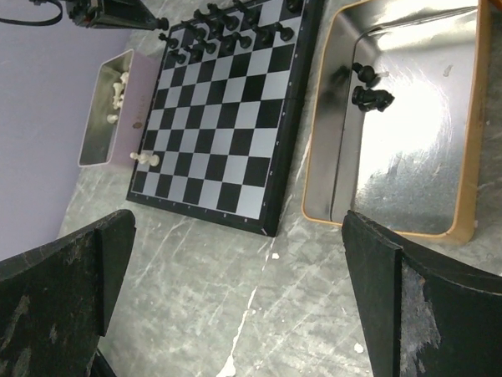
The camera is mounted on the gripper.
the black-and-white checkered board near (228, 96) side relative to gripper (left/right) ... left
remaining stroke from the fingertips to the black-and-white checkered board (mm) ... 275
